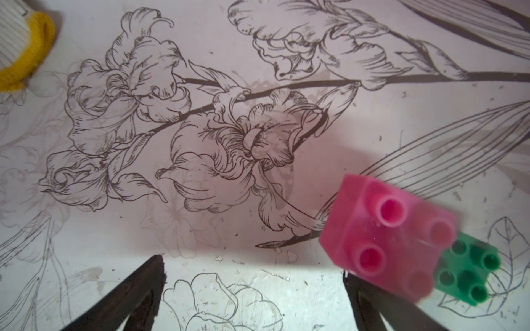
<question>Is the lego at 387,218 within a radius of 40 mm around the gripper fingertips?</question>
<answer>no</answer>
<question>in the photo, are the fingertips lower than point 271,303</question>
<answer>No.</answer>
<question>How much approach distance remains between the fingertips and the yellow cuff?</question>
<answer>I'd say 85 mm.</answer>
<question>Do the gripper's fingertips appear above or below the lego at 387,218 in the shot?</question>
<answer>In the shot, the gripper's fingertips are below the lego at 387,218.</answer>
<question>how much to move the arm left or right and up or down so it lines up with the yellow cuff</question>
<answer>Translate 143 mm left and 110 mm up.</answer>
